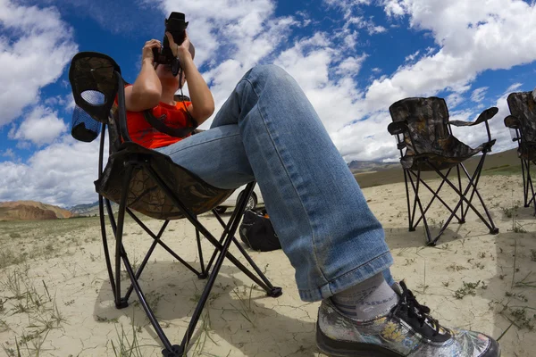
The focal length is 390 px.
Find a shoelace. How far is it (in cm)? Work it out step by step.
Pixel: (416, 309)
Edges: (400, 282), (439, 333)
Apparent size = √((439 - 400)² + (333 - 282)²) = 64 px
Real size ≈ 10.8 cm
Distance = focal length · real size / apparent size = 390 · 10.8 / 64 = 65.8 cm
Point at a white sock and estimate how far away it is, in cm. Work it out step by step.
Pixel: (366, 299)
Edges: (335, 305), (396, 293)
Apparent size = √((396 - 335)² + (305 - 293)²) = 62 px
Real size ≈ 10.4 cm
Distance = focal length · real size / apparent size = 390 · 10.4 / 62 = 65.4 cm
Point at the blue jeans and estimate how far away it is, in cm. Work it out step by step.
Pixel: (291, 181)
Edges: (229, 97), (389, 283)
Apparent size = √((389 - 229)² + (283 - 97)²) = 245 px
Real size ≈ 41.9 cm
Distance = focal length · real size / apparent size = 390 · 41.9 / 245 = 66.7 cm
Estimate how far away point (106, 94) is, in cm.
89.6
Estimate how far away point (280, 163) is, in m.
0.676
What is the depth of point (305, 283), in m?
0.657
